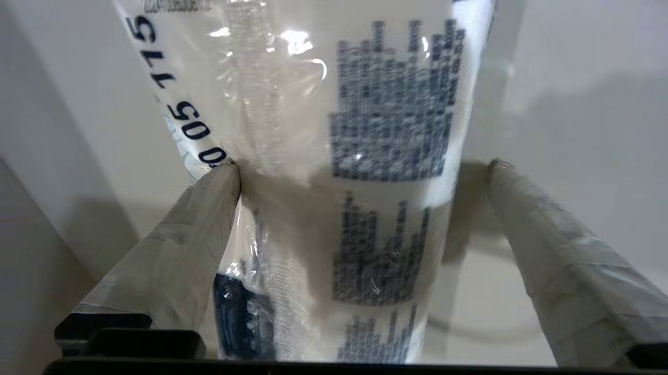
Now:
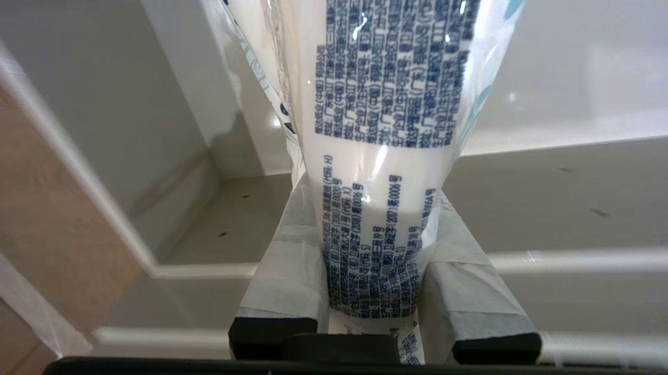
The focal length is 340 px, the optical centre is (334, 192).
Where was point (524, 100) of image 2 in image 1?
out of view
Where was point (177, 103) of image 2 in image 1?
[12, 244]
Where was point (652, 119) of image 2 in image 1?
out of view
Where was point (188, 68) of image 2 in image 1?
[40, 179]
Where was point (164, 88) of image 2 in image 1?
out of view
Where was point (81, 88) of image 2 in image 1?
out of view
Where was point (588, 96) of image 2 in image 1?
out of view
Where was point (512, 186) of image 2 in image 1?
out of view
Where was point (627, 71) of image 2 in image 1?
out of view
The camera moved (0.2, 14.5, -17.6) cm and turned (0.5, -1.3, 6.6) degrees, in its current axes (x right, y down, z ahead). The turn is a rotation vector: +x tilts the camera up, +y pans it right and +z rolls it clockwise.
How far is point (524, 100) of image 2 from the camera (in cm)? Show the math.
Match in image 1: out of view, so can't triangulate
Depth ≈ 33.4 cm
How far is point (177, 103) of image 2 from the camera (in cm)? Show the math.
Match in image 1: (12, 244)
Lens distortion: small
Without the rotation = (12, 244) rotated by (-0.5, 1.3, -6.6) degrees = (34, 281)
Parallax in y = 281 - 103 = 178 px
Pixels from centre = 281 - 192 = 89 px
Depth = (focal length × move down - pixels from centre × move ahead) / parallax = (340 × 14.5 - 89 × (-17.6)) / 178 = (4930 - (-1566.4)) / 178 = 6496.4 / 178 = 36.5 cm
